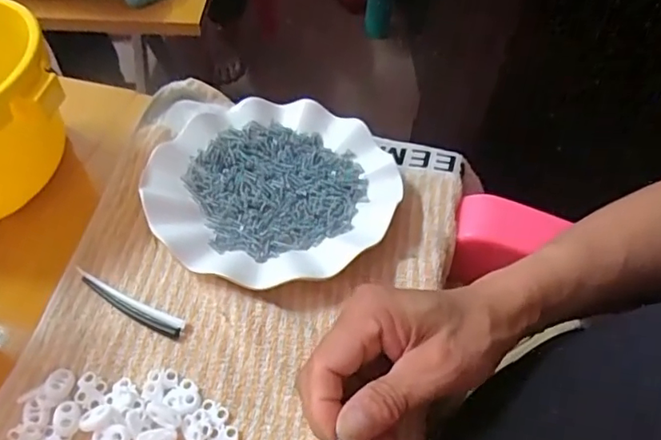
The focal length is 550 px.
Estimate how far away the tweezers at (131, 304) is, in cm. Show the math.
Opposite edges: (81, 279), (184, 331)
Physical size across the line of sight ≈ 7.8 cm
Apparent size = √((184 - 81)² + (331 - 279)²) = 115 px
Distance = focal length × physical size / apparent size = 550 × 7.8 / 115 = 37.3 cm
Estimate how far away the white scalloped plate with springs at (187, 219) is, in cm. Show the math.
Opposite edges: (138, 193), (404, 193)
Physical size across the line of sight ≈ 20.2 cm
Apparent size = 404 - 138 = 266 px
Distance = focal length × physical size / apparent size = 550 × 20.2 / 266 = 41.8 cm
